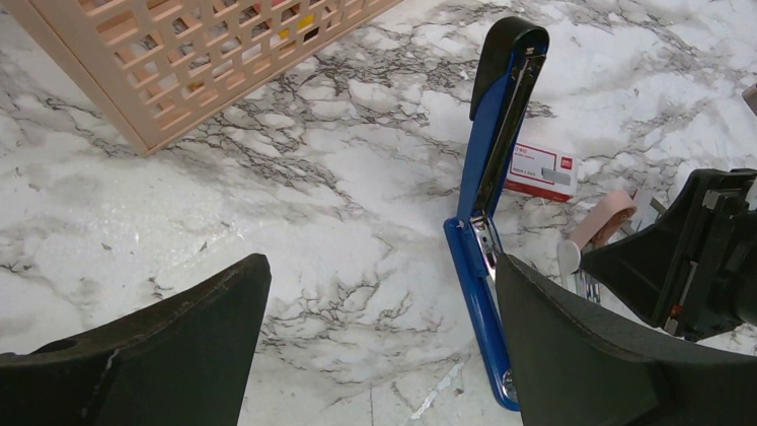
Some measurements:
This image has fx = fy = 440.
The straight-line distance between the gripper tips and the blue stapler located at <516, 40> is 5.4 inches.
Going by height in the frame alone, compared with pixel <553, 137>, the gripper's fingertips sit lower.
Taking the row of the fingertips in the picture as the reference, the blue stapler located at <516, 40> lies above it.
